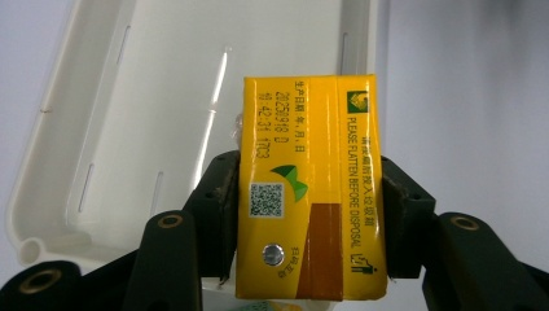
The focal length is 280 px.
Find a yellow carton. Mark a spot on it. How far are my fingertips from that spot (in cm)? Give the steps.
Where the fingertips would meet: pixel (300, 171), depth ≈ 11.2 cm
Yellow carton: pixel (311, 253), depth ≈ 7.9 cm
Ahead = object depth − fingertip depth = 7.9 − 11.2 = -3.3 cm
Right of the fingertips ≈ 0.0 cm
Down from the fingertips ≈ 2.1 cm
Distance = √(ahead² + right² + down²) = √((-3.3)² + 0.0² + 2.1²) = 3.9 cm
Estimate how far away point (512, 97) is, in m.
0.18
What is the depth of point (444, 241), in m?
0.06
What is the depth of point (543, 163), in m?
0.17
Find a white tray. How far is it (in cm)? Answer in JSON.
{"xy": [157, 58], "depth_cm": 22.0}
